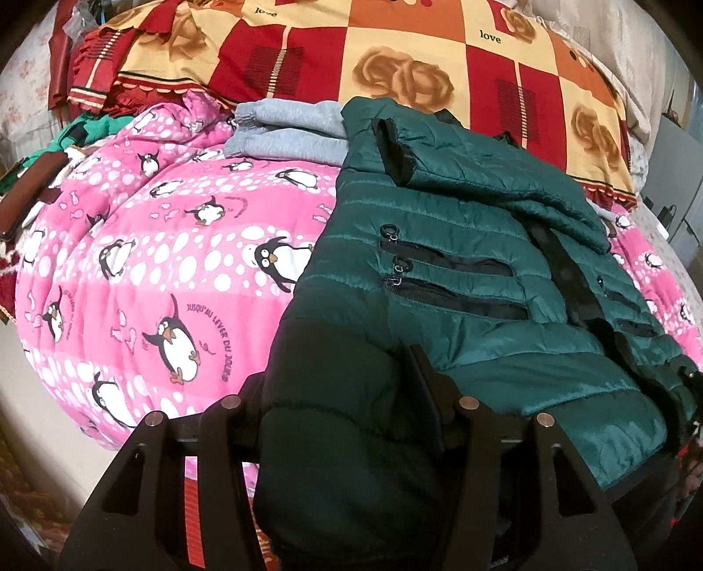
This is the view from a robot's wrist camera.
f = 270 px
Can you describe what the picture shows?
A gripper's dark jaws are in front of a green padded jacket laid on pink printed bedding, with grey folded fabric and a red, orange and cream patterned cloth behind it.
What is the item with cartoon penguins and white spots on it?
It is a pink blanket or bed cover.
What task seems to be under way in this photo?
A garment seems to be getting folded or handled on a bed.
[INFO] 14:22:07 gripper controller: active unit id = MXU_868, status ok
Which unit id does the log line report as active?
The active unit id is MXU_868.
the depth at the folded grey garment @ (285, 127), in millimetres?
About 399 millimeters.
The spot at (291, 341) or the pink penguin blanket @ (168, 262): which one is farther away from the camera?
The pink penguin blanket @ (168, 262).
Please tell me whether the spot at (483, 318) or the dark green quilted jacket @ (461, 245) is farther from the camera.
The dark green quilted jacket @ (461, 245).
